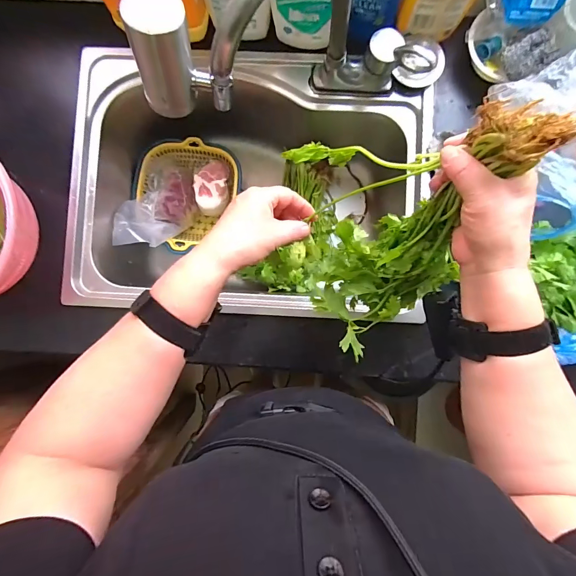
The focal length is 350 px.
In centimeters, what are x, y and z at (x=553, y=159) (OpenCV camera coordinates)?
(34.4, -16.7, 45.0)

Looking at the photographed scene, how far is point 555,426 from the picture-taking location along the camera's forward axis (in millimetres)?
286

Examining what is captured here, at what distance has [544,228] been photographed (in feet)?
1.609

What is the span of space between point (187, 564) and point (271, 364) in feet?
1.291

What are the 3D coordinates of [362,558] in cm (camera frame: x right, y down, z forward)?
(3.7, 13.4, 17.6)

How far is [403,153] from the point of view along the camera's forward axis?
588 millimetres

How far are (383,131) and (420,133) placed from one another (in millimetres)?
63

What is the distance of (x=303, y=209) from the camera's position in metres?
0.378

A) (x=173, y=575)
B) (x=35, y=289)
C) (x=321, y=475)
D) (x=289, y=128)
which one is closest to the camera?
(x=173, y=575)

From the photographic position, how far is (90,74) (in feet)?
1.800

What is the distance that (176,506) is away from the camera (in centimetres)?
20.1

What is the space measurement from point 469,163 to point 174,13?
0.957 feet

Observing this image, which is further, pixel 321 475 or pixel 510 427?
pixel 510 427

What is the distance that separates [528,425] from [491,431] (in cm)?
2.9

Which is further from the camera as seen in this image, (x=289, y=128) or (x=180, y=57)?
(x=289, y=128)

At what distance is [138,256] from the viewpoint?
70.4 centimetres

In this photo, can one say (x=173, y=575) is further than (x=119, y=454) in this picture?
No

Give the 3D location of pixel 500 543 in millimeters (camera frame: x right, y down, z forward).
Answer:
(110, 132, 185)

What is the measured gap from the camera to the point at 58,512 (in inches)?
8.75

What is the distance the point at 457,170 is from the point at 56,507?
14.91 inches

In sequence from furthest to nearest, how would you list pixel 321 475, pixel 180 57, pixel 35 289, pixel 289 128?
1. pixel 289 128
2. pixel 35 289
3. pixel 180 57
4. pixel 321 475

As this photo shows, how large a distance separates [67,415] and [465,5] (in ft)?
2.278

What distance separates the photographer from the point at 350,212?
0.747m
